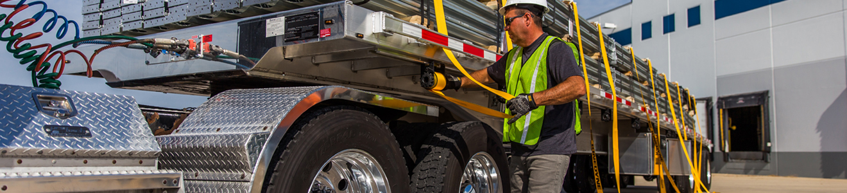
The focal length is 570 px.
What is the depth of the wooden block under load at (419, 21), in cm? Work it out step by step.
Opposite edges: (400, 17), (435, 29)
True size ≈ 20.6 cm
Apparent size = √((435 - 400)² + (29 - 17)²) = 37 px
Depth = focal length · true size / apparent size = 570 · 20.6 / 37 = 317.4 cm
